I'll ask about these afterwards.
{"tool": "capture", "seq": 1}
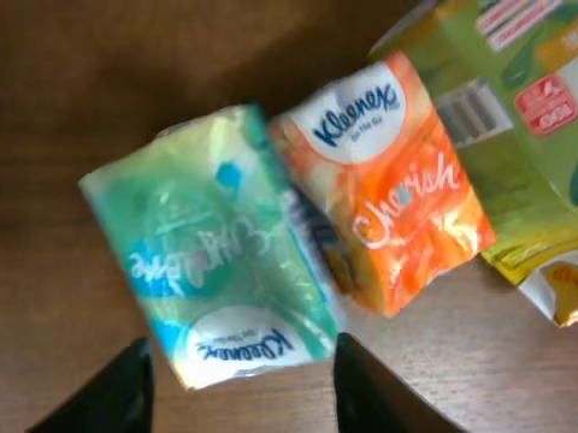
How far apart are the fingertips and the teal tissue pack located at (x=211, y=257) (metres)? 0.031 m.
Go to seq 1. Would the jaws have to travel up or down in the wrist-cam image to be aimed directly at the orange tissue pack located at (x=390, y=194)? Up.
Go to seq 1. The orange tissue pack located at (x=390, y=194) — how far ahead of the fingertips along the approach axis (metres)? 0.045 m.
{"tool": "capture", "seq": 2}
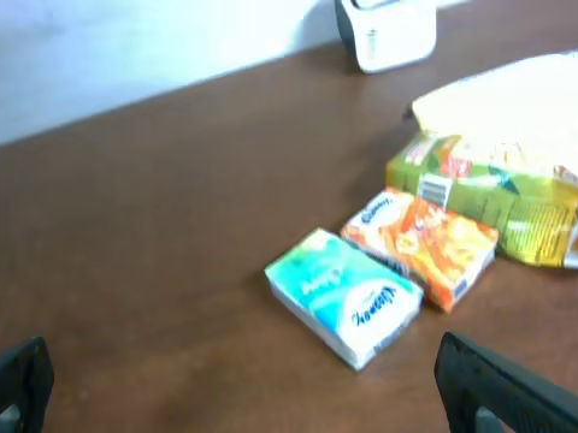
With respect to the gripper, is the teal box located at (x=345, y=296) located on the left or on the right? Right.
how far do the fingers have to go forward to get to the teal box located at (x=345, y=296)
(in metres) 0.102 m.
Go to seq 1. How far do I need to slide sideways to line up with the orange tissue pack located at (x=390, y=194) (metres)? Right: 0.047 m.
